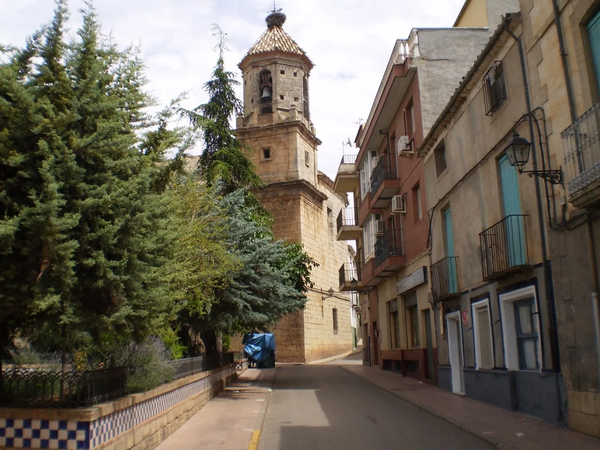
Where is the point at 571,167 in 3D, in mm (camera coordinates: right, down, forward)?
(4052, -861, 8766)

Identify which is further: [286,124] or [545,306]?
[286,124]

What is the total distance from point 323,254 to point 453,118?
2684 cm

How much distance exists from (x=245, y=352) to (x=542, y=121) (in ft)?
79.3

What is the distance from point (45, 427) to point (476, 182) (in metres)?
10.2

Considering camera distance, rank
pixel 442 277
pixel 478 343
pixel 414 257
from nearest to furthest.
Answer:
pixel 478 343 < pixel 442 277 < pixel 414 257

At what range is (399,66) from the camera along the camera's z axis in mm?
19203

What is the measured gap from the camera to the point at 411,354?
20484 millimetres

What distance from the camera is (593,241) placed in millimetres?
8305

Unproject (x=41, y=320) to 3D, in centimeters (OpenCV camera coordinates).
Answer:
(-274, 102, 623)

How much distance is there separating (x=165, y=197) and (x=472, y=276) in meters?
8.79

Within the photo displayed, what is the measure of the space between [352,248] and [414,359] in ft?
111

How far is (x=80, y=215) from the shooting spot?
5992 mm

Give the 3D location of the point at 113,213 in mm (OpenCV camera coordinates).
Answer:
(-2082, -126, 6555)

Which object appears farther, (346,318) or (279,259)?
(346,318)

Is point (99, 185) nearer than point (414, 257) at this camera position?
Yes

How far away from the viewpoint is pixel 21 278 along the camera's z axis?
20.1 feet

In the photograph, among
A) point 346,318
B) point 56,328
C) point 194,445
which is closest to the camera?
point 56,328

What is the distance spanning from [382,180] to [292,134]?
56.4ft

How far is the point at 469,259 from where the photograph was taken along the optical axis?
45.5 feet

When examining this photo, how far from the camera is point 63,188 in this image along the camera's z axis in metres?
6.23

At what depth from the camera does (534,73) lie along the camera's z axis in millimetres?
10234

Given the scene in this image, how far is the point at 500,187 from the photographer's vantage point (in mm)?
11984
